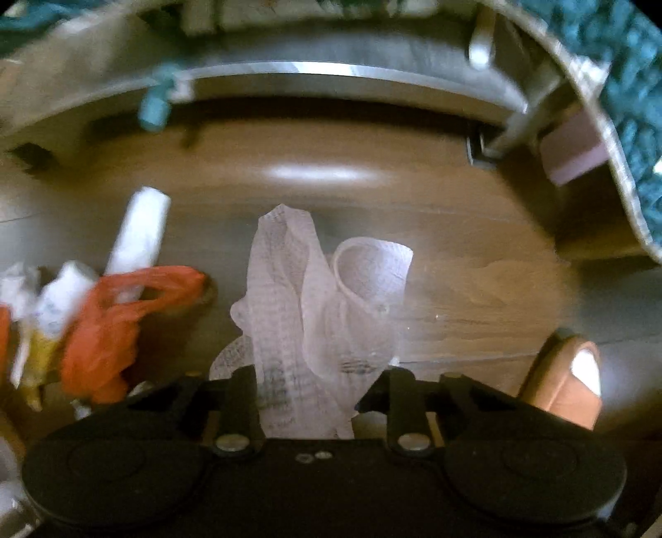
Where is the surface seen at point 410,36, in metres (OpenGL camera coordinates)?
(0.065, 0.193, -0.176)

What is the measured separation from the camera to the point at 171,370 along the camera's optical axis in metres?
0.25

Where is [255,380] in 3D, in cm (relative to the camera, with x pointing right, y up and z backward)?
(-2.2, -3.0, -9.0)

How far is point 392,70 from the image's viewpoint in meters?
0.18

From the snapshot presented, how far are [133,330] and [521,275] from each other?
36.4 centimetres

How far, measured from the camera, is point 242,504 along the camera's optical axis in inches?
1.55

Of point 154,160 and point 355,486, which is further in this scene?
point 154,160

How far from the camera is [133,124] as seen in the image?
0.877 ft

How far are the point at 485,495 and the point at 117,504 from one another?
0.201ft

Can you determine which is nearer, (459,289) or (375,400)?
(375,400)

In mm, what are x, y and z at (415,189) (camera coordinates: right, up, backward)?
(85, 90, -280)

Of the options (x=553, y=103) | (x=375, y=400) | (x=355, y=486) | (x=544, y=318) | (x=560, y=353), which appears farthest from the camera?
(x=544, y=318)

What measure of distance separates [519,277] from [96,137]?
515 millimetres

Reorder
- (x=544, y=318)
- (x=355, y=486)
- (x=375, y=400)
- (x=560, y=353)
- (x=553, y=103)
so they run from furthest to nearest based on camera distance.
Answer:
(x=544, y=318) → (x=560, y=353) → (x=553, y=103) → (x=375, y=400) → (x=355, y=486)

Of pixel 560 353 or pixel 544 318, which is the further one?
pixel 544 318

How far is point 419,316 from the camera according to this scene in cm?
27.1

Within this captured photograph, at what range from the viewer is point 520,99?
18.1 centimetres

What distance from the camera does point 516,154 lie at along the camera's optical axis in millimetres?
293

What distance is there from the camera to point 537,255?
285 millimetres

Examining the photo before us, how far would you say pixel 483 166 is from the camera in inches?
11.31

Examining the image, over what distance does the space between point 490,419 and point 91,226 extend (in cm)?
36.5

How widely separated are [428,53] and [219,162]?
0.699 ft

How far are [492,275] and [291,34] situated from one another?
0.931 feet
